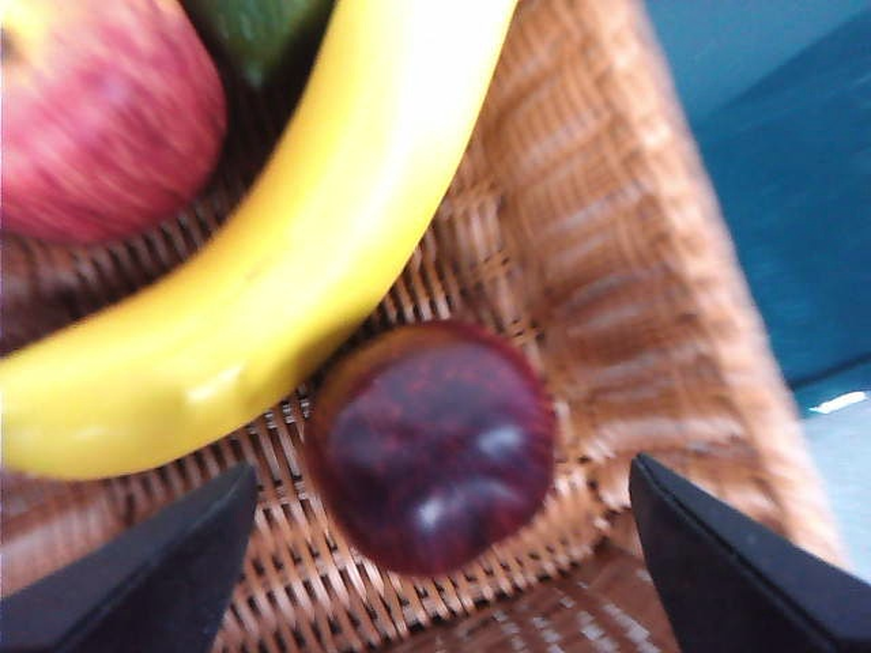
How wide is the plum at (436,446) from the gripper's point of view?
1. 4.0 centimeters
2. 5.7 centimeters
2. 5.7 centimeters
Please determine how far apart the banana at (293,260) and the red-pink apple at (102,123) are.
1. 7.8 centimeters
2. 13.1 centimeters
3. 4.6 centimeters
3. 4.6 centimeters
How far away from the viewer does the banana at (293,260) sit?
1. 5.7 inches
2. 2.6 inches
1. 5.7 inches
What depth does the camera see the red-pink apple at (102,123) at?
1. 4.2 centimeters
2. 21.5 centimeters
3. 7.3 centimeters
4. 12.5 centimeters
4. 12.5 centimeters
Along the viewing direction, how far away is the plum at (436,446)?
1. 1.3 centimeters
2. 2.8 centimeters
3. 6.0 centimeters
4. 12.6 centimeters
4. 12.6 centimeters
